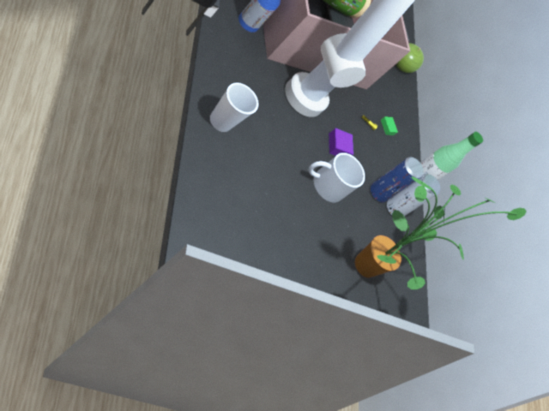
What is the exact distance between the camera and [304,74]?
74.18 inches

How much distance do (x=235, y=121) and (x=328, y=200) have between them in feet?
0.945

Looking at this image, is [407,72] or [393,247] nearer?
[393,247]

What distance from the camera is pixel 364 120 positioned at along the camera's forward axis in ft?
6.487

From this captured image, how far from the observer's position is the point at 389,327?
157.2cm

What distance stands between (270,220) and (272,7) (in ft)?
1.675

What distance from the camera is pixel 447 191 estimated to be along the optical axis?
2387 mm

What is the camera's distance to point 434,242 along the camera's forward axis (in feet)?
7.730

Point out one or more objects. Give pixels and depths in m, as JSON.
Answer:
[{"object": "bottle", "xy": [449, 156], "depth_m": 1.846}, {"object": "mug", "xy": [331, 180], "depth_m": 1.746}]

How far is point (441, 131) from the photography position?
99.15 inches

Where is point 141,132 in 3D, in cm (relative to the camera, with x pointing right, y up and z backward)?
(-40.0, 22.1, -241.7)

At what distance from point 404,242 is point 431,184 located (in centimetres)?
19.6

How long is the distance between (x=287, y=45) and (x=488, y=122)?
76.8cm

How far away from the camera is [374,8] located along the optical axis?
5.320 feet

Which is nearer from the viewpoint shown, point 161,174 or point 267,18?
point 267,18

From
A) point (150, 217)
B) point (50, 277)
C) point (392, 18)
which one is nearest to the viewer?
point (392, 18)

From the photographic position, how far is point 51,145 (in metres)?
2.226

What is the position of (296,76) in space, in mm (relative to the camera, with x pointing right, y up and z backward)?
(51, 300, -1865)
